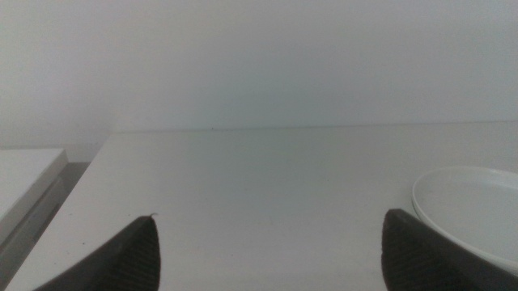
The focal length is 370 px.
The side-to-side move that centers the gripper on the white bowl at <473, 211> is 24 cm to the right.
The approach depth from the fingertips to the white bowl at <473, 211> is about 26 cm.
